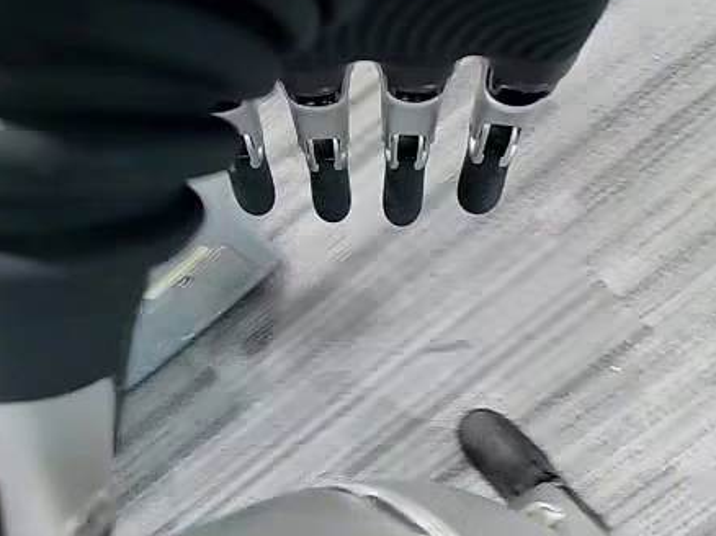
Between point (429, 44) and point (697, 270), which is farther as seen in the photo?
point (697, 270)

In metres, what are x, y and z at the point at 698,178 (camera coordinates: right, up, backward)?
(0.397, 0.101, -0.631)

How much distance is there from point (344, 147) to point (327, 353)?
51.5 cm

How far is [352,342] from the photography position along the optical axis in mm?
655

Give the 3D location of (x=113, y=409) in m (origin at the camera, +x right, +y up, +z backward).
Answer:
(-0.054, -0.031, -0.110)

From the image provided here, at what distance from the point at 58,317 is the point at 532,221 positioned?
63.4cm

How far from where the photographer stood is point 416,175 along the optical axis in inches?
6.58

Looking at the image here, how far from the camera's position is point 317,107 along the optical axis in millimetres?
137

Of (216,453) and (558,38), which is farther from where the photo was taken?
(216,453)

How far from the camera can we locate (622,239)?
2.053 ft

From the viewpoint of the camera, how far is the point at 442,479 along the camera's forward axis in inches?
22.60

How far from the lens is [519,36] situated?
0.285 ft

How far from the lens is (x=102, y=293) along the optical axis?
3.17 inches

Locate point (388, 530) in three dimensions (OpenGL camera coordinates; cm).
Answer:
(1.0, -8.8, -16.4)

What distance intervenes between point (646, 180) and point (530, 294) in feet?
0.632

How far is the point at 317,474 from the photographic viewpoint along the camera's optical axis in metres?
0.605

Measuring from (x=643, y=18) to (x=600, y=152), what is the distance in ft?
0.635

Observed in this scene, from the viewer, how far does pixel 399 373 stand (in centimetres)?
62.8

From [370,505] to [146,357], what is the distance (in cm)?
55.6

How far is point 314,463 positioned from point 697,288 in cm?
48.5
